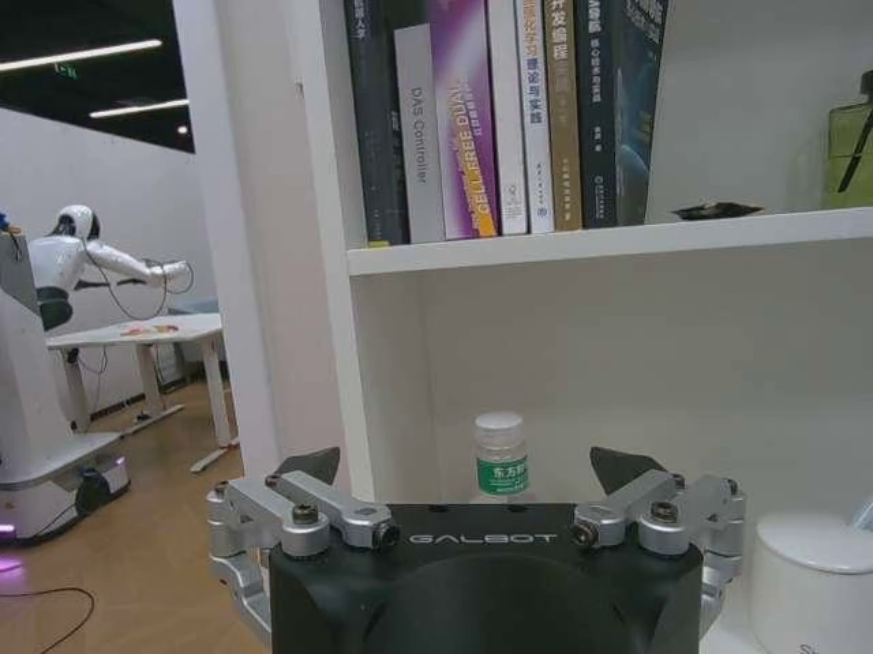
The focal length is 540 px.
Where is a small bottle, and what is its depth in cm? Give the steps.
Position in the image: (501, 448)
Opposite edges: (476, 457), (527, 457)
Size in the image = 527 - 476 = 51 px
Physical size ≈ 3.9 cm
Distance from the camera = focal length · physical size / size in the image = 540 · 3.9 / 51 = 41.3 cm
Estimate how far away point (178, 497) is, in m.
2.47
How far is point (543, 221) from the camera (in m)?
0.39
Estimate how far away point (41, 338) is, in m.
2.24
